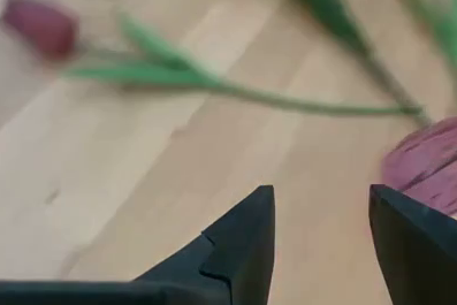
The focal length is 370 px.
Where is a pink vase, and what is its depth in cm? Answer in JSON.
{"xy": [418, 151], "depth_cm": 29.7}
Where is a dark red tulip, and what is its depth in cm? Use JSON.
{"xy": [45, 24], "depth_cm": 25.7}
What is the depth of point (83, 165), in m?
0.249
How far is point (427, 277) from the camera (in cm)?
7.0
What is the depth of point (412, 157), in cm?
29.5
